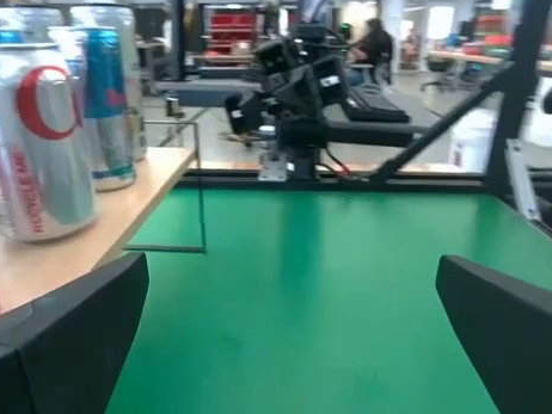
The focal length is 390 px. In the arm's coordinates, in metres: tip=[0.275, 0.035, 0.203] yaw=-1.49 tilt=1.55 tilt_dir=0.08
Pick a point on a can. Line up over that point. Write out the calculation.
Can: at (12, 79)
Going straight down, the gripper lands: below the image
Offset right in the image ≈ -0.151 m
Offset up in the image ≈ 0.134 m
Image right, in the arm's axes = (cos(yaw), sin(yaw)) = (cos(-1.49), sin(-1.49)) = (0.081, -0.997)
Image up, in the arm's axes = (-sin(yaw), cos(yaw)) = (0.997, 0.081)
Move = offset right × image right + offset up × image up = -0.151 × (0.081, -0.997) + 0.134 × (0.997, 0.081) = (0.121, 0.161) m
New position = tip + move = (0.275, 0.035) + (0.121, 0.161) = (0.396, 0.196) m
Length of the move = √(0.121² + 0.161²) = 0.201 m
Already lined up (within 0.02 m)? 0.201 ≥ 0.02, so no
